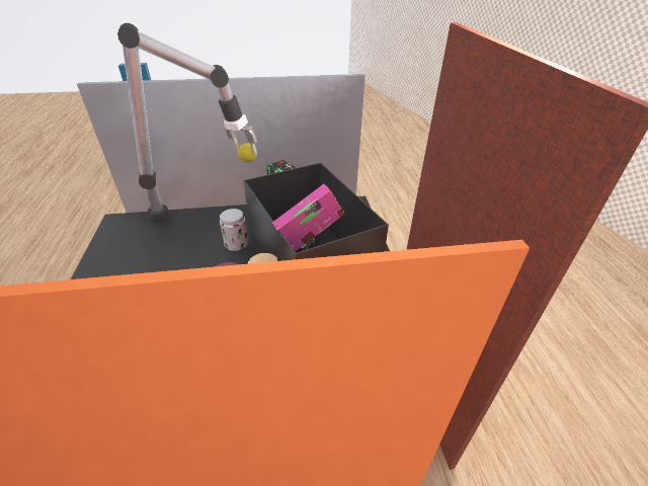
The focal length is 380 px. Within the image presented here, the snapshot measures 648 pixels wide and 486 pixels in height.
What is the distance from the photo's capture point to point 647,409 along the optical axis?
5.331 ft

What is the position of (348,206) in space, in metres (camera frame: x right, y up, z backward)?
(0.074, 0.110, -1.118)

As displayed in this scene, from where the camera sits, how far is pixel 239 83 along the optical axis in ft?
4.366

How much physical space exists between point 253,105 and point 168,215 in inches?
19.83

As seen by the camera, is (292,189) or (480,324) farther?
(292,189)

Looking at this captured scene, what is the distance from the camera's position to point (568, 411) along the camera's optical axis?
1614 millimetres

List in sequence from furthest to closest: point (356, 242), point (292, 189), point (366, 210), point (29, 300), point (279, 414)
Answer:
point (292, 189)
point (366, 210)
point (356, 242)
point (279, 414)
point (29, 300)

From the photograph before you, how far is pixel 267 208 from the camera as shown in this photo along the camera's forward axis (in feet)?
3.994

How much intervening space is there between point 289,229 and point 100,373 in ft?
1.640

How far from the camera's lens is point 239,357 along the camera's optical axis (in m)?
0.617

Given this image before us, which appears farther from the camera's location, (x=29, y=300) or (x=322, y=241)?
(x=322, y=241)

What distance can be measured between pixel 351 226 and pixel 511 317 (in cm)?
49.5

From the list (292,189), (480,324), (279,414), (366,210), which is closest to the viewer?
(480,324)

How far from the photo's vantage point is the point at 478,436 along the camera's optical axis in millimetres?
1528

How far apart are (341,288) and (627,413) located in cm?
178.3

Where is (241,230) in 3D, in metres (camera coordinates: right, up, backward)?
(-0.255, 0.039, -1.166)

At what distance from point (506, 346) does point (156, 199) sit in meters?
1.175

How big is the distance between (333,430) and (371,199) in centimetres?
223.3

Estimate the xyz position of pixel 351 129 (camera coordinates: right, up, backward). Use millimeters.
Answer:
(111, 453, -1498)

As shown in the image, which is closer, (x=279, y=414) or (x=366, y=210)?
(x=279, y=414)

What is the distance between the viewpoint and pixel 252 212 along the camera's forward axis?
1130 millimetres

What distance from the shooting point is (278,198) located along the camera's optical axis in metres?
1.217

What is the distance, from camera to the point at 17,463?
0.722 m
